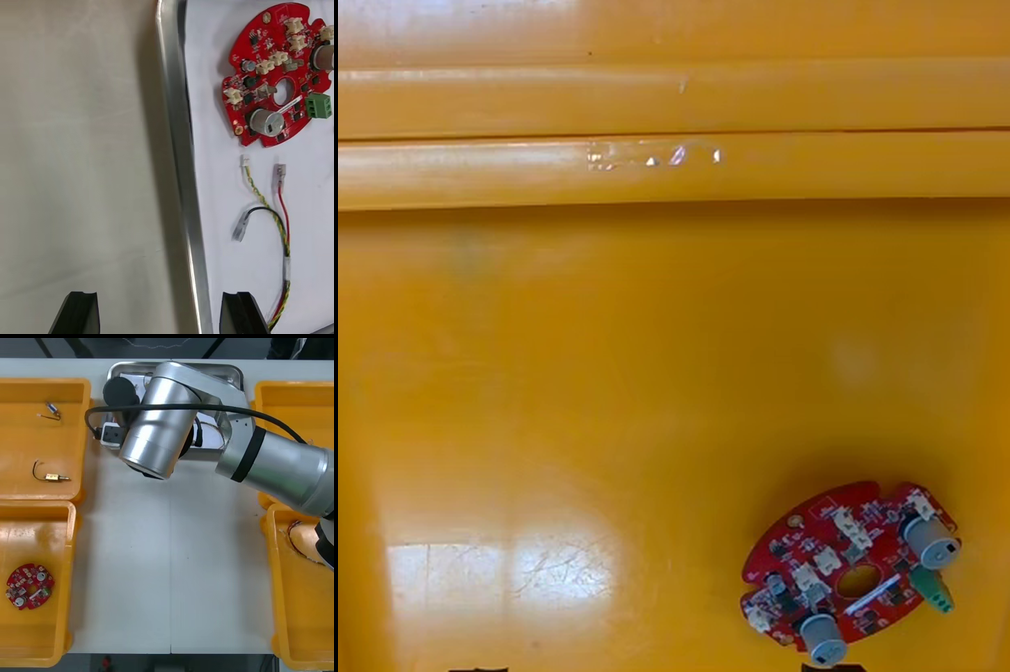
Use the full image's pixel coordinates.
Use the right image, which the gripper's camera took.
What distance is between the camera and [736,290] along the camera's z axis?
22.7 cm

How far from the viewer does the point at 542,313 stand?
0.737 feet

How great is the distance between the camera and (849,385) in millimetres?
242

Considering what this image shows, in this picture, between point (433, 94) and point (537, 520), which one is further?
point (537, 520)

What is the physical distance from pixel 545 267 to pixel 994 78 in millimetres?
141

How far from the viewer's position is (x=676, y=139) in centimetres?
15.3

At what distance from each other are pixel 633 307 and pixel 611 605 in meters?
0.131

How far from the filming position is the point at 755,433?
0.245 metres

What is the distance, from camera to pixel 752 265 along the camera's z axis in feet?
0.738

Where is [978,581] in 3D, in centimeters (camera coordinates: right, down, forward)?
(13.6, 11.0, 27.5)

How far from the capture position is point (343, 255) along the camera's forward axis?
0.214 meters

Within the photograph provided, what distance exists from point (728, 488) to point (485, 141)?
0.160 metres

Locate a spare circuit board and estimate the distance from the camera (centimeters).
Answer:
(849, 584), 20.2 centimeters

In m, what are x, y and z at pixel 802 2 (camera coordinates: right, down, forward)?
(0.040, -0.103, 0.205)

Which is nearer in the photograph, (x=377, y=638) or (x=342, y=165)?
(x=342, y=165)

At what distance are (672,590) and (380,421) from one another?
137 millimetres

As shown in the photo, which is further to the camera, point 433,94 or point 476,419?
point 476,419

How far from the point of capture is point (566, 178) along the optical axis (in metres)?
0.153
